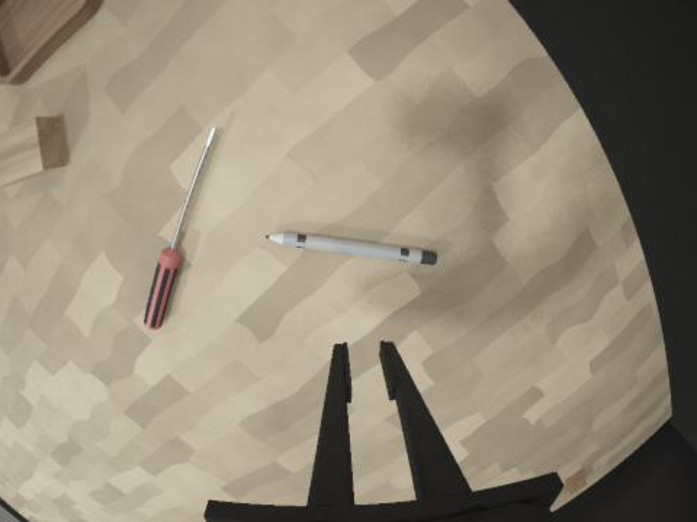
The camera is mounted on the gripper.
[request] How much distance separates the camera from the screwdriver near (170, 257), in millimeters? Roughly is fine.
[reply] 184 mm
[request] What is the distance between the camera and the tray near (25, 31), in millimeters? Roughly is fine.
[reply] 133 mm
[request] I want to know how far the pen near (355, 248) is from the camera. (in millimeters) Roughly is fine.
[reply] 194 mm
